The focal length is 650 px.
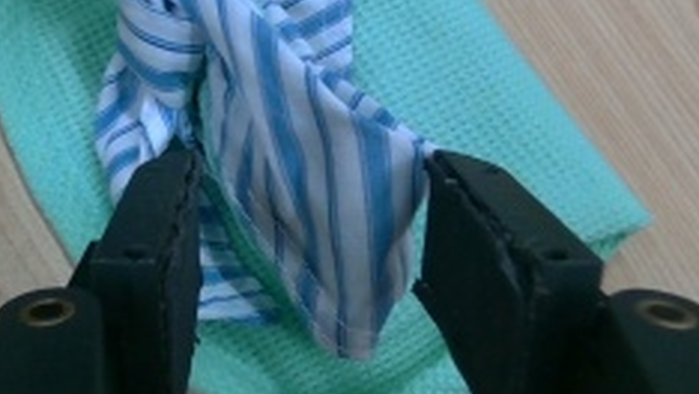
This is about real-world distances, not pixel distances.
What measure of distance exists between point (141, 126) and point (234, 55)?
3.6cm

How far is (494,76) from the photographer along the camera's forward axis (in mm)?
165

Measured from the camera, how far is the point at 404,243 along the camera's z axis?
0.10 metres

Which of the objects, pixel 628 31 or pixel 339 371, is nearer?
pixel 339 371

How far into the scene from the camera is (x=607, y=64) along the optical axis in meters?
0.20

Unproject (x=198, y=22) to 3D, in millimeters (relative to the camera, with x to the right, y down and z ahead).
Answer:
(-30, -34, 123)

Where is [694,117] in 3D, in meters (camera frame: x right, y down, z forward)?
(0.099, -0.023, 0.203)

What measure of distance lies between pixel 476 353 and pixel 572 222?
81 mm

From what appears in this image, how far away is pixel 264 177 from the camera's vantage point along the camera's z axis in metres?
0.12

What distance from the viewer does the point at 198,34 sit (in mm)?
125

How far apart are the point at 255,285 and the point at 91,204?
4.2 centimetres

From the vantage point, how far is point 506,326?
0.08m

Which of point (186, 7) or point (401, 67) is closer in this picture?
point (186, 7)

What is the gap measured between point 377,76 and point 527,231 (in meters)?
0.09

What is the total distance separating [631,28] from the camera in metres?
0.21

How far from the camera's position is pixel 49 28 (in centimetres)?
15.4

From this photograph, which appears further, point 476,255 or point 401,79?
point 401,79

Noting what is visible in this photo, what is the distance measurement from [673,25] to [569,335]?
0.561 ft

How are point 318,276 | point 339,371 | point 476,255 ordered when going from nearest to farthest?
point 476,255 → point 318,276 → point 339,371

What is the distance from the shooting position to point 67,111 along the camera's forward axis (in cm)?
14.8

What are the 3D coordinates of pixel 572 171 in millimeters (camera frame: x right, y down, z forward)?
(52, -6, 163)

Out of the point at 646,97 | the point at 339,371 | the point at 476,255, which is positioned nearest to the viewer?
the point at 476,255

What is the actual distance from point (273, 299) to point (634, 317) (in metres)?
0.09
